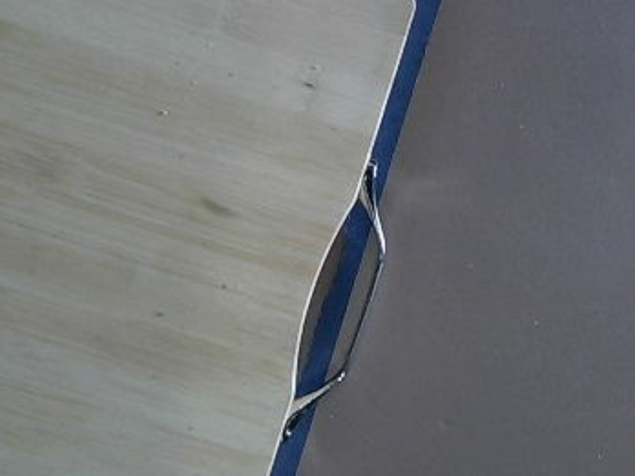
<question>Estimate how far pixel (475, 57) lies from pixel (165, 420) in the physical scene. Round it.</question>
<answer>7 inches</answer>
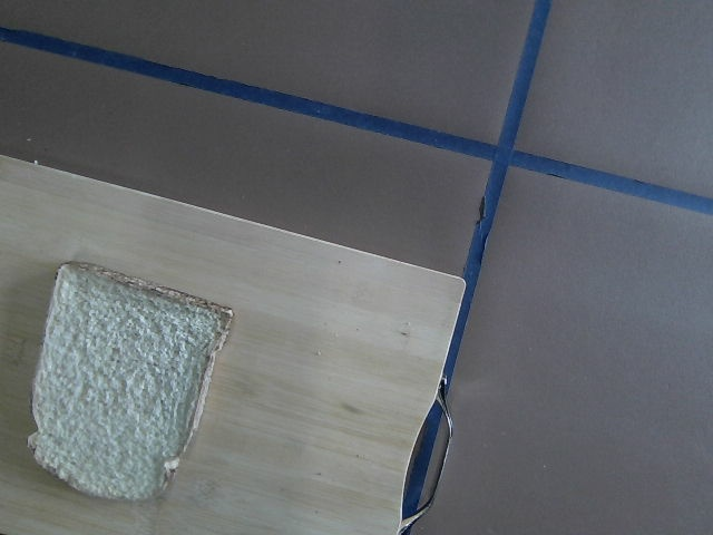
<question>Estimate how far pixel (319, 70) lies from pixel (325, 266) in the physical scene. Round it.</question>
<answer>5 inches</answer>
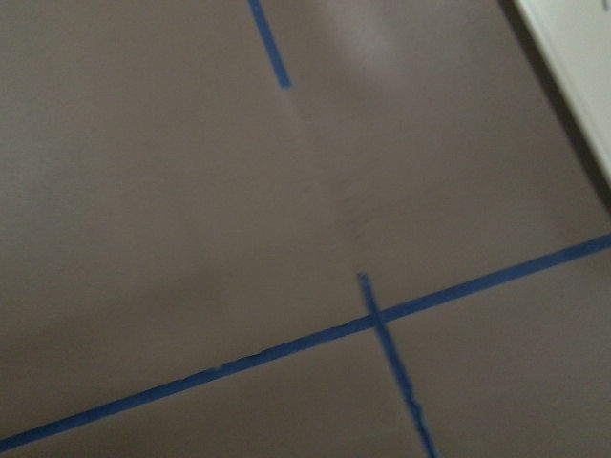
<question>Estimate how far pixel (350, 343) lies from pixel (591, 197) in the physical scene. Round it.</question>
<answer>8 inches</answer>
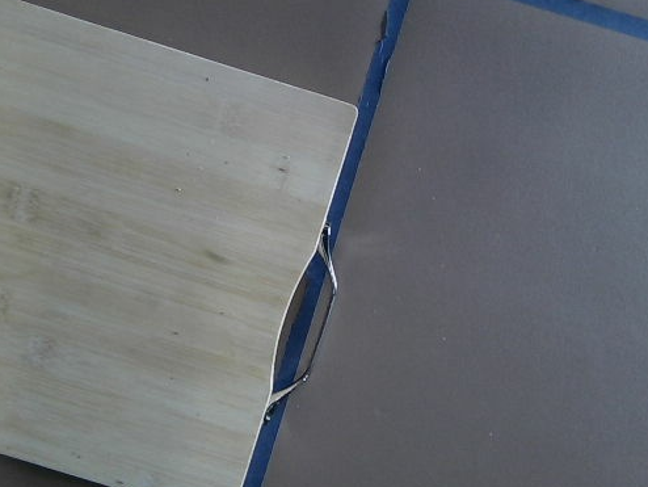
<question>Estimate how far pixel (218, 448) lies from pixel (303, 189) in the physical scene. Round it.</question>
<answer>6 inches</answer>
